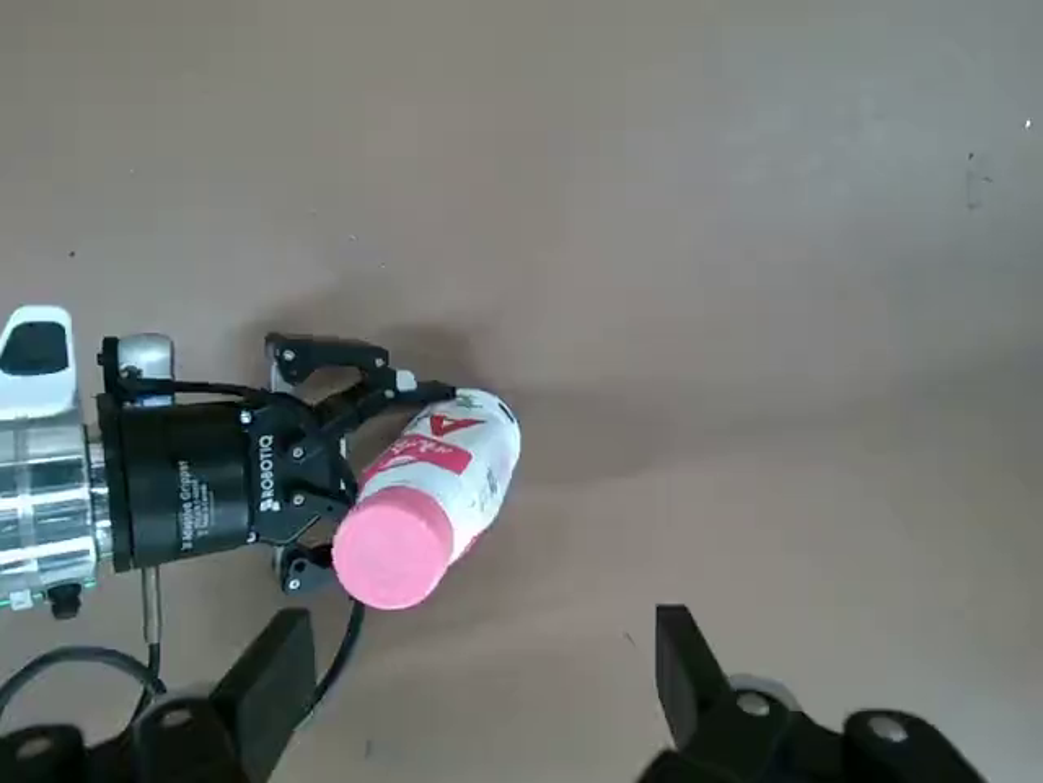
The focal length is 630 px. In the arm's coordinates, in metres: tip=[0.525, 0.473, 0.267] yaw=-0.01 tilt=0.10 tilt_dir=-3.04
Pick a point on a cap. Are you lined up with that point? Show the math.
Cap: at (388, 555)
Spot straight below the gripper: (548, 429)
Offset right in the image ~ -0.040 m
Offset up in the image ~ -0.003 m
Image right, in the arm's axes = (cos(yaw), sin(yaw)) = (cos(-0.01), sin(-0.01)) = (1.000, -0.010)
Image up, in the arm's axes = (-sin(yaw), cos(yaw)) = (0.010, 1.000)
Move = offset right * image right + offset up * image up = -0.040 * (1.000, -0.010) + (-0.003) * (0.010, 1.000) = (-0.040, -0.003) m
New position = tip + move = (0.525, 0.473) + (-0.040, -0.003) = (0.485, 0.470) m
Length of the move = sqrt((-0.040)**2 + (-0.003)**2) = 0.040 m
Lined up (within 0.02 m)? 0.040 >= 0.02, so no
